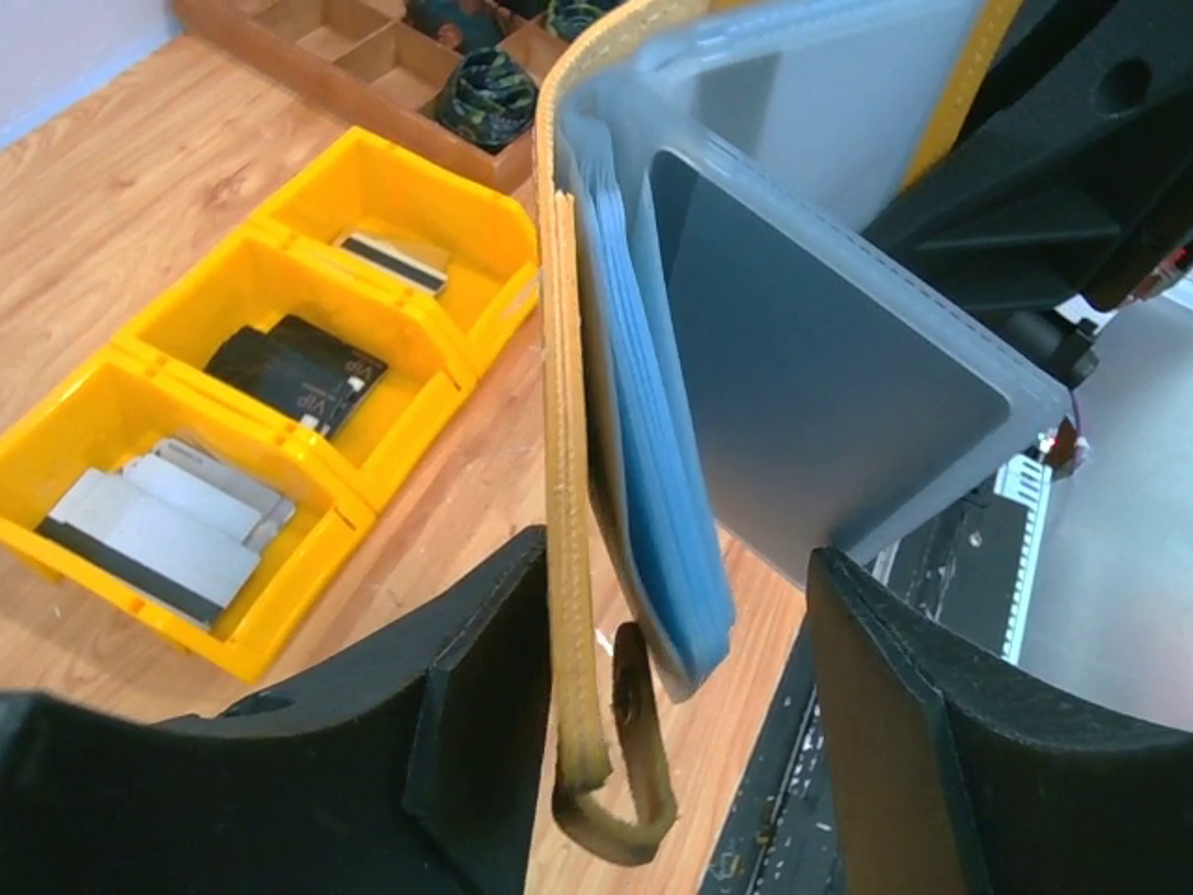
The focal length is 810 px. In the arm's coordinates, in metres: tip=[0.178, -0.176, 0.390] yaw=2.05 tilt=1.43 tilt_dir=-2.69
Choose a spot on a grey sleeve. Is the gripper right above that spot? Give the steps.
Grey sleeve: at (832, 392)
Spot straight below the gripper: (572, 821)
Offset right in the picture ≈ 0.010 m
Offset up in the picture ≈ 0.000 m
Picture right, in the arm's axes = (cos(yaw), sin(yaw)) = (cos(2.05), sin(2.05)) = (-0.461, 0.887)
Picture up, in the arm's axes = (-sin(yaw), cos(yaw)) = (-0.887, -0.461)
Move = offset right × picture right + offset up × picture up = 0.010 × (-0.461, 0.887) + 0.000 × (-0.887, -0.461) = (-0.005, 0.009) m
Goal = tip + move = (0.178, -0.176) + (-0.005, 0.009) = (0.173, -0.167) m
Distance to move = √((-0.005)² + 0.009²) = 0.010 m
Lined up (within 0.02 m)? 0.010 < 0.02, so yes
